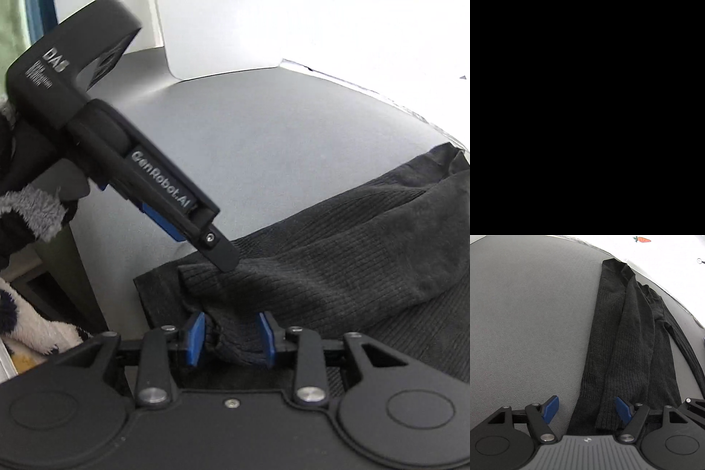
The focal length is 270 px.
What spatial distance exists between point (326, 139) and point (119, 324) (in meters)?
0.434

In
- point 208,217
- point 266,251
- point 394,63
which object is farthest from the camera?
point 394,63

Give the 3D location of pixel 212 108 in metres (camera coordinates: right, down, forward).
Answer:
(-0.050, -0.278, 0.545)

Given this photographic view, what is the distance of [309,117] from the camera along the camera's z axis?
504 millimetres

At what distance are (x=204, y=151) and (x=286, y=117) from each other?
0.659 feet

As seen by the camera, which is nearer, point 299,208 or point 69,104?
point 69,104

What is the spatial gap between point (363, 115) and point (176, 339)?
2.051 feet

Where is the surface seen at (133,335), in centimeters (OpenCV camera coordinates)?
(-9.6, 9.4, 23.0)

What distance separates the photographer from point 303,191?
1.158 ft

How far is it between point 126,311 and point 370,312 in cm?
23.6

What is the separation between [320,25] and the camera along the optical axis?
60.0cm

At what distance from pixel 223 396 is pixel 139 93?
0.799 metres

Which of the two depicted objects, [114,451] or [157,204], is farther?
[157,204]

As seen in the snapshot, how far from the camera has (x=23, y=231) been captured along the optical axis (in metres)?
0.115

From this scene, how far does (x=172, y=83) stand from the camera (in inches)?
27.22

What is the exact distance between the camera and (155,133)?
0.482 metres

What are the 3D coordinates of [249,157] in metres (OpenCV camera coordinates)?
(0.023, -0.122, 0.410)

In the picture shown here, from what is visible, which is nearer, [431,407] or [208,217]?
[431,407]

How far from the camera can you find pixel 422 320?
0.223m

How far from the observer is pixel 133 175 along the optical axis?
107 millimetres

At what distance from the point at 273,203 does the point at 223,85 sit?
489 millimetres

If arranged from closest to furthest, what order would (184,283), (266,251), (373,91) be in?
(184,283) < (266,251) < (373,91)

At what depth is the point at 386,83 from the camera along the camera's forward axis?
21.56 inches
